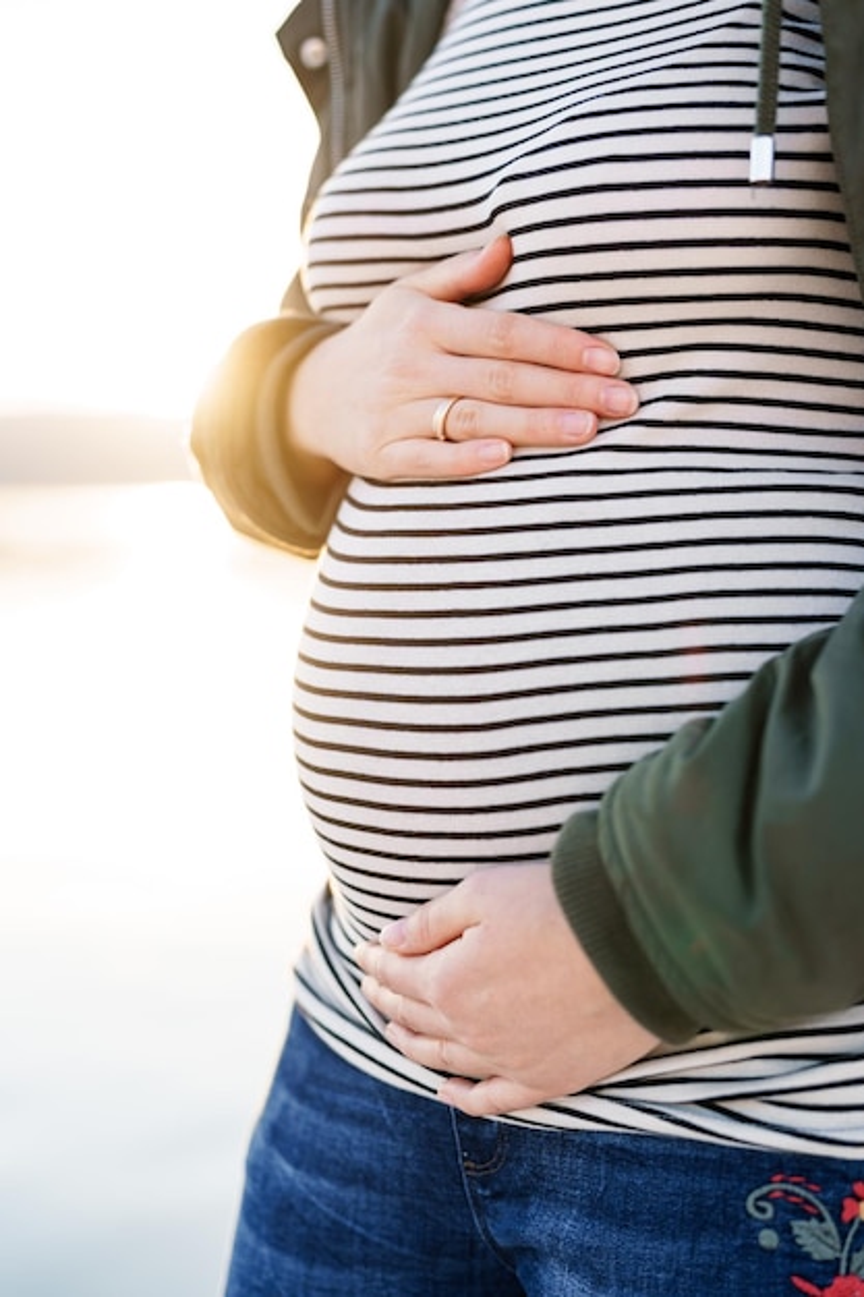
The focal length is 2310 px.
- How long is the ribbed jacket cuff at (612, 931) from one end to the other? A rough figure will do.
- roughly 10 cm
